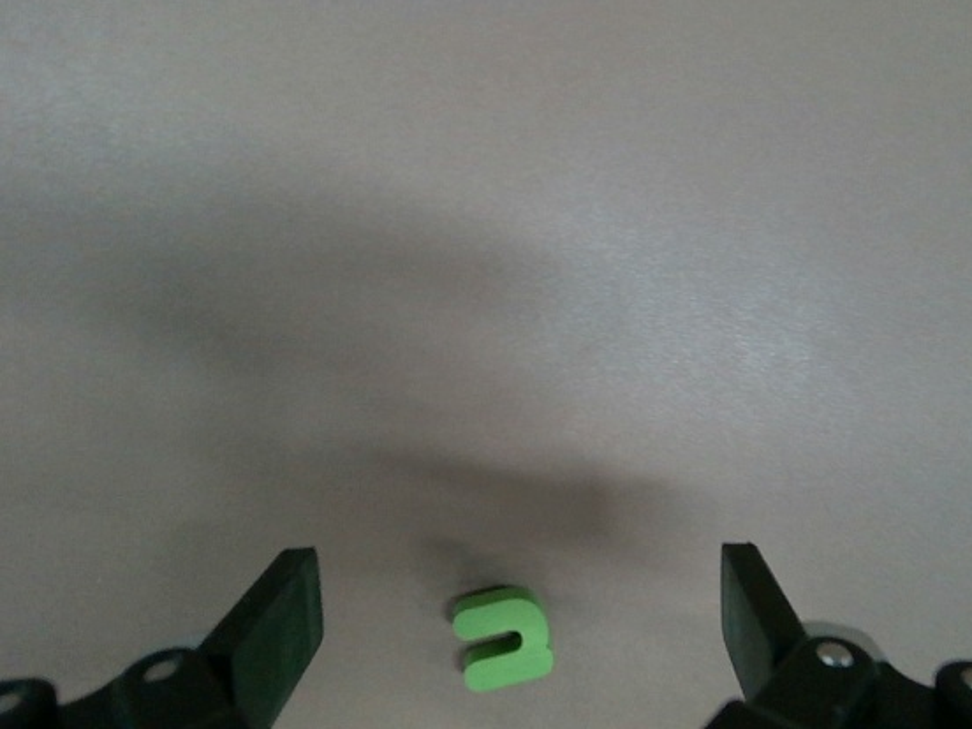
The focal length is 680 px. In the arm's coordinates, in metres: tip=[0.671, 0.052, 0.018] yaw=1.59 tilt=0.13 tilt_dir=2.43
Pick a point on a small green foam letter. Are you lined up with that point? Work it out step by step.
Small green foam letter: at (506, 615)
Spot straight below the gripper: (519, 526)
Gap right in the image ≈ -0.004 m
Gap up in the image ≈ -0.021 m
Image right, in the arm's axes = (cos(yaw), sin(yaw)) = (cos(1.59), sin(1.59)) = (-0.019, 1.000)
Image up, in the arm's axes = (-sin(yaw), cos(yaw)) = (-1.000, -0.019)
Move = gap right · image right + gap up · image up = -0.004 · (-0.019, 1.000) + (-0.021) · (-1.000, -0.019) = (0.021, -0.004) m
Goal = tip + move = (0.671, 0.052) + (0.021, -0.004) = (0.692, 0.048) m
Length of the move = √(0.021² + (-0.004)²) = 0.021 m
Lined up (within 0.02 m)? 0.021 ≥ 0.02, so no
